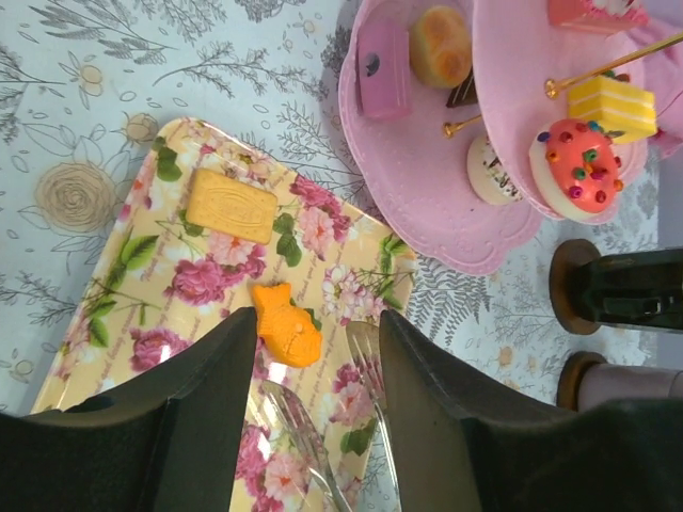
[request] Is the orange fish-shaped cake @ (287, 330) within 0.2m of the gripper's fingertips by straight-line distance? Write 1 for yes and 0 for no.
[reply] 1
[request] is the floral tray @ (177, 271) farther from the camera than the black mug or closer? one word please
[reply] closer
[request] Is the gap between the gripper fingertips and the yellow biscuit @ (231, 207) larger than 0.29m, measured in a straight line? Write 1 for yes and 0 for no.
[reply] 0
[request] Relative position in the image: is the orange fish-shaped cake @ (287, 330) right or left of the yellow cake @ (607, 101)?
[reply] left
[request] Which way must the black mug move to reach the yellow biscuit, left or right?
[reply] left
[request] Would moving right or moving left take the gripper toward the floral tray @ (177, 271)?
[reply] left
